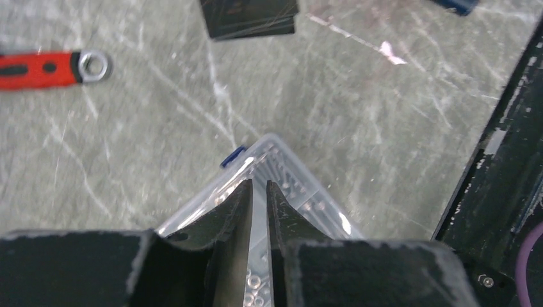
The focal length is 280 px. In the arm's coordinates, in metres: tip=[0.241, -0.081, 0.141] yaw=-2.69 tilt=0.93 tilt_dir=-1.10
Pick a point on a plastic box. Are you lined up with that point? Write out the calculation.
Plastic box: at (268, 162)
Where the gripper would land if it went straight down: (268, 178)
Error right in the picture ≈ 0.001 m
Error up in the picture ≈ 0.016 m
Picture right, in the arm's axes = (cos(yaw), sin(yaw)) = (cos(-2.69), sin(-2.69)) = (-0.900, -0.436)
Picture up, in the arm's axes = (-sin(yaw), cos(yaw)) = (0.436, -0.900)
Move = error right × picture right + error up × picture up = 0.001 × (-0.900, -0.436) + 0.016 × (0.436, -0.900) = (0.006, -0.015) m
New position = tip + move = (0.241, -0.081) + (0.006, -0.015) = (0.247, -0.096) m
Length of the move = √(0.006² + (-0.015)²) = 0.016 m
Lined up (within 0.02 m)? 0.016 < 0.02, so yes
